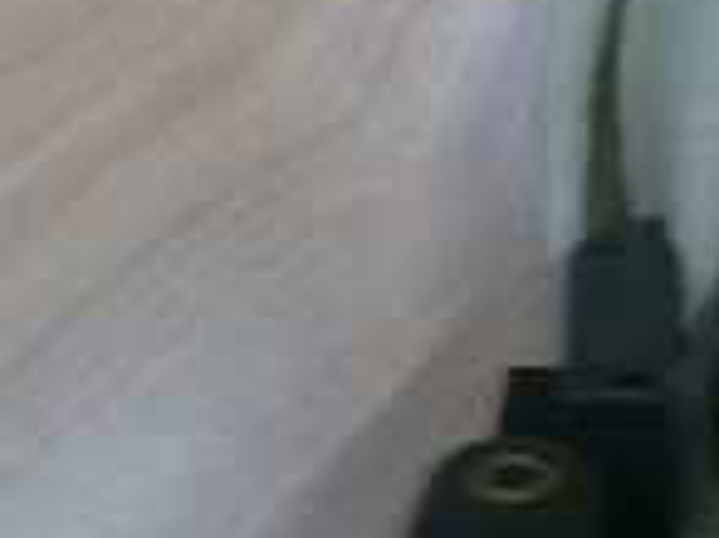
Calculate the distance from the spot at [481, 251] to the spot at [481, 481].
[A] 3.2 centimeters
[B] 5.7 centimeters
[B]
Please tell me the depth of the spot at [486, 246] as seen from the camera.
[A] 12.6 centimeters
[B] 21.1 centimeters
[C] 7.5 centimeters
[A]
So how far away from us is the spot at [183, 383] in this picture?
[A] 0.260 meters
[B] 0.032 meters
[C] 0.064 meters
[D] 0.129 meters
[D]
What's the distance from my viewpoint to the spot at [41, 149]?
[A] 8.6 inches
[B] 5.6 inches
[B]
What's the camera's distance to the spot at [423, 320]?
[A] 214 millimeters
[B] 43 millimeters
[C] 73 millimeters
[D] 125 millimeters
[D]
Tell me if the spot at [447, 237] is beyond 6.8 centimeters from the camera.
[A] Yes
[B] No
[A]
